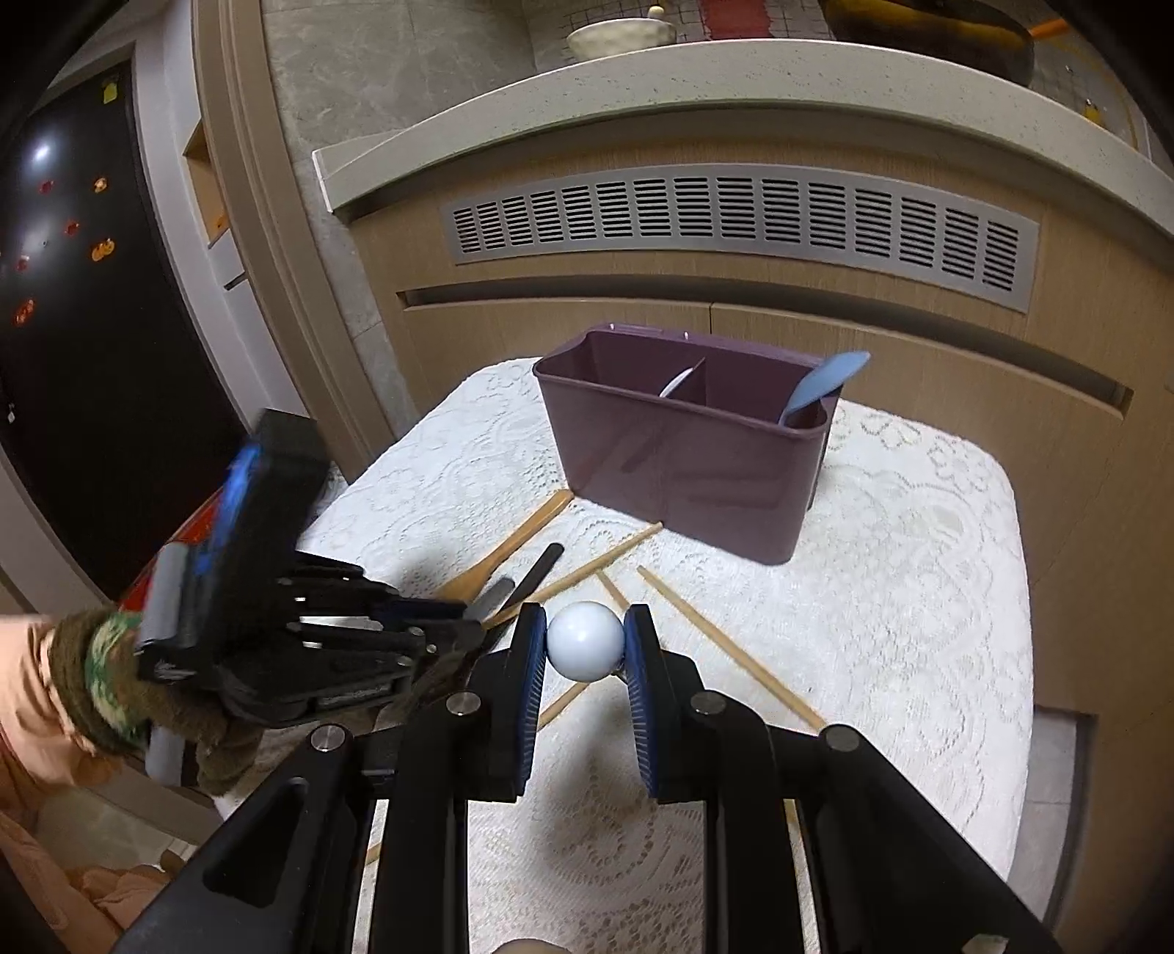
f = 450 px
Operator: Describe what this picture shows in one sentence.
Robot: A gripper points toward a table with a white lace cloth, where a purple divided container stands near scattered chopsticks and other utensils, while a person's gloved hand holds another black gripper at the left.
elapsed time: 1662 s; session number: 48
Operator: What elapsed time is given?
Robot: 1662 s
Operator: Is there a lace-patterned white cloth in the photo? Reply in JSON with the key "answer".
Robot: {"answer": "yes"}
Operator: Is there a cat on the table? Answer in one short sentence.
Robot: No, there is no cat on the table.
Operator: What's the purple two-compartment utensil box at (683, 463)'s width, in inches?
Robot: Close to 5.3 inches.
